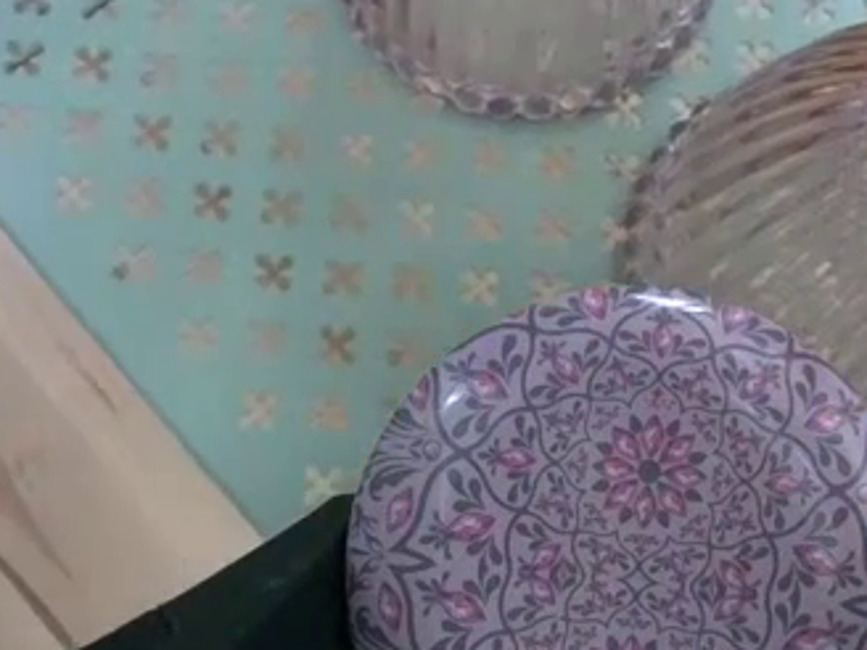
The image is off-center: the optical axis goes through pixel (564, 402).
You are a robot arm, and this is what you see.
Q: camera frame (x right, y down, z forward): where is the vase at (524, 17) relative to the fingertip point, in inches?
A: (-0.6, -3.1, 1.0)
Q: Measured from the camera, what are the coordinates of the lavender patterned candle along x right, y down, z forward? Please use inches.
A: (0.3, 0.7, 3.4)
